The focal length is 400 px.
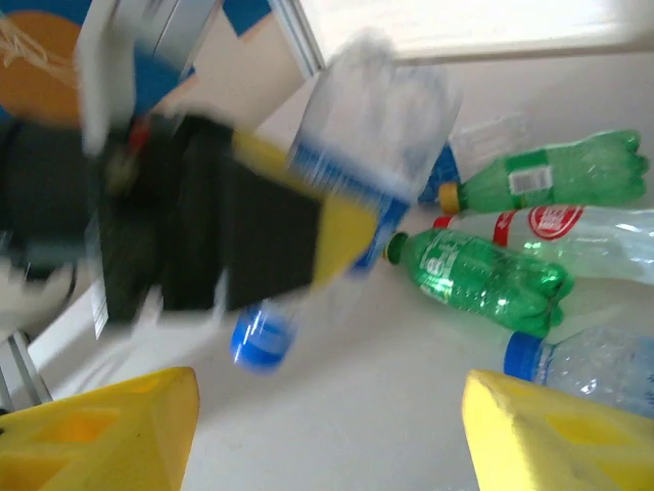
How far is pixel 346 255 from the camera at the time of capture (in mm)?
153

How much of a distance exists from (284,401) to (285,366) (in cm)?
3.3

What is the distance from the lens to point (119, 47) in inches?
4.90

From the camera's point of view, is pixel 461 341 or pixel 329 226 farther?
pixel 461 341

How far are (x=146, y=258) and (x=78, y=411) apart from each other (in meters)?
0.061

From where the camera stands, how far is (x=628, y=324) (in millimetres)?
277

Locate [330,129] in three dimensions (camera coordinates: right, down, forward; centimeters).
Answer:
(0.2, -4.4, 15.3)

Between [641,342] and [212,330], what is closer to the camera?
[641,342]

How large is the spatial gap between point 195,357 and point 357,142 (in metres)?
0.347

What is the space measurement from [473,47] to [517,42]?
68 mm

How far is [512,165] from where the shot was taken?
1.120 ft

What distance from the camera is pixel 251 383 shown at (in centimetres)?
37.3

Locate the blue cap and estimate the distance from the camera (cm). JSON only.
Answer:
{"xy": [255, 338], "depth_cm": 19.2}

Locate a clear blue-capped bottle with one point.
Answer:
(593, 373)

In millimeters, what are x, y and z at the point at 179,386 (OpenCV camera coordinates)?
(-31, 30, 84)

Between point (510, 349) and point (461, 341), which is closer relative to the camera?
point (510, 349)

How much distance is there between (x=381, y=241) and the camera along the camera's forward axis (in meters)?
0.176

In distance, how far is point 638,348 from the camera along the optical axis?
219mm

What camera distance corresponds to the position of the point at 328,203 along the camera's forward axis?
141 millimetres
